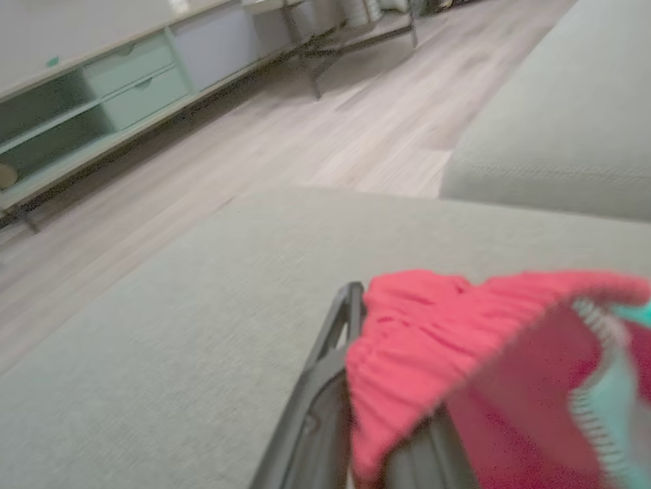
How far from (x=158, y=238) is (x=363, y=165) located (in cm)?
69.8

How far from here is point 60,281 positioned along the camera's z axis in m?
1.391

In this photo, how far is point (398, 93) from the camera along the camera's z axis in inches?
71.19

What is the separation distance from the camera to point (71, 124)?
79.18 inches

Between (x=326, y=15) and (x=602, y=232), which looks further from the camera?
(x=326, y=15)

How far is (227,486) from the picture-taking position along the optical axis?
224 mm

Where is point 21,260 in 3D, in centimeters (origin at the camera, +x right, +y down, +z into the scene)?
(-111.3, 6.0, 163.0)

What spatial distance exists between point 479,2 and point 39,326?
3.038 m

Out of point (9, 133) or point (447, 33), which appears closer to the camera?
point (9, 133)

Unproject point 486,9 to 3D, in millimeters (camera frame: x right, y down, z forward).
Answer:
(981, -1433, 2547)

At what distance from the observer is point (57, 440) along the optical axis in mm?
304

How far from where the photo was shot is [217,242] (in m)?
0.467

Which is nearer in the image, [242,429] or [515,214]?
[242,429]

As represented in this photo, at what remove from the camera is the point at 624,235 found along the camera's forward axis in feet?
0.925

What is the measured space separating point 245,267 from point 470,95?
143.0 cm

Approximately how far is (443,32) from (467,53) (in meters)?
0.546

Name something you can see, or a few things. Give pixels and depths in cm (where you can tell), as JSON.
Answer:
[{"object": "low cabinet", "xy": [70, 105], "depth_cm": 197.4}, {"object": "garment", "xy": [499, 347]}]

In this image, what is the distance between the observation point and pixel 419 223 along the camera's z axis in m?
0.373
